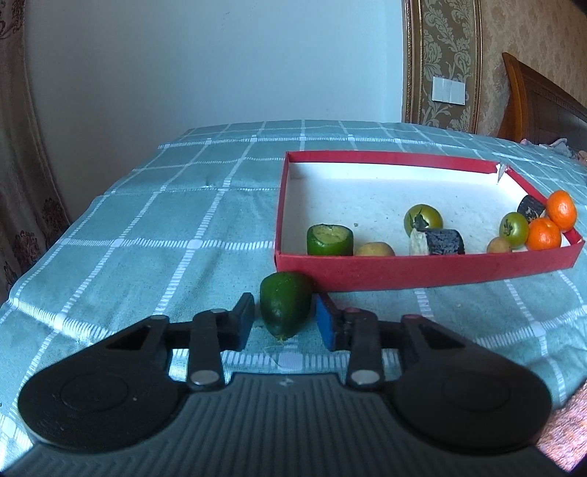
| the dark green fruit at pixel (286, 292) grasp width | 2.8 cm |
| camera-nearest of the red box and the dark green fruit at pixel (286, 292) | the dark green fruit |
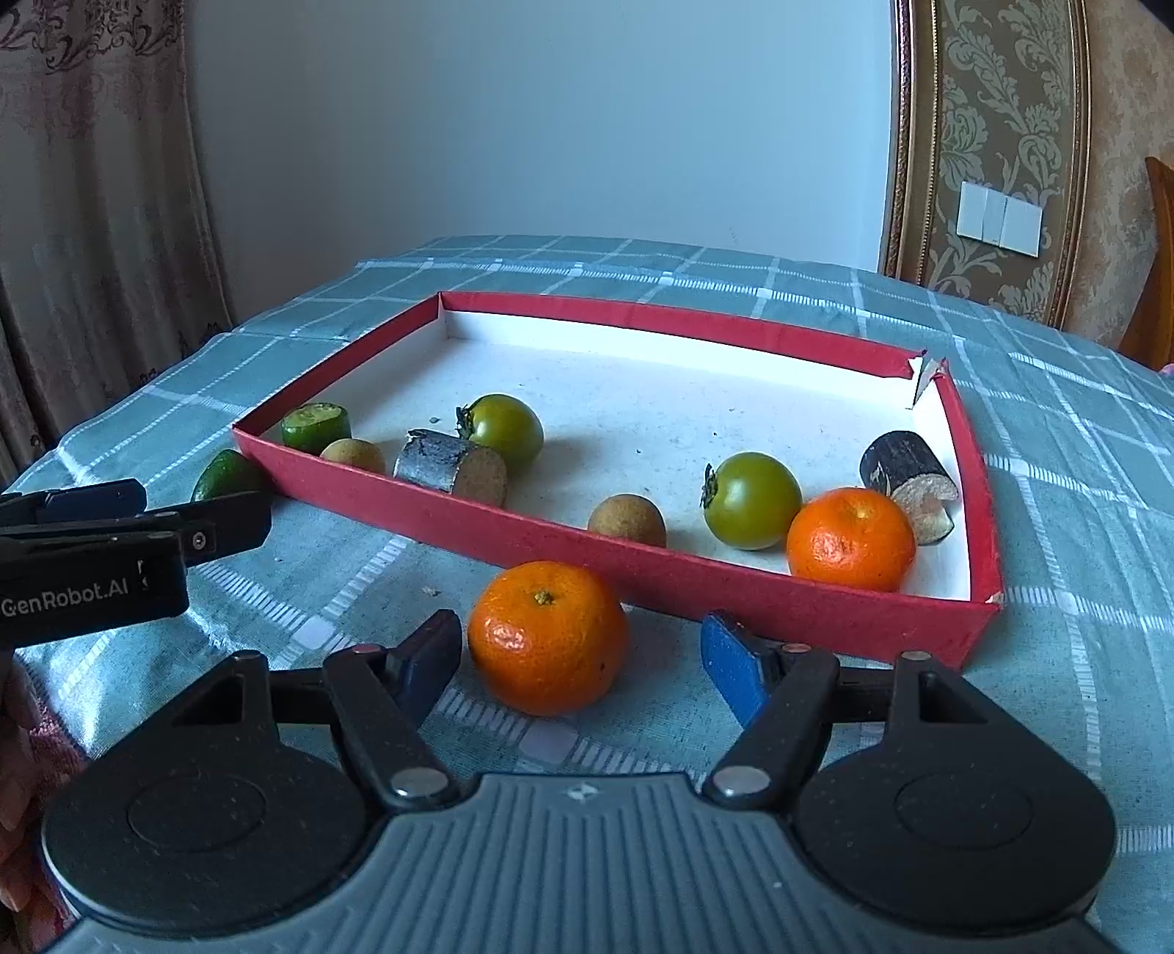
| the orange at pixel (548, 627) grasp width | 4.1 cm |
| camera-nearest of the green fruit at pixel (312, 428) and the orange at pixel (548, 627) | the orange |
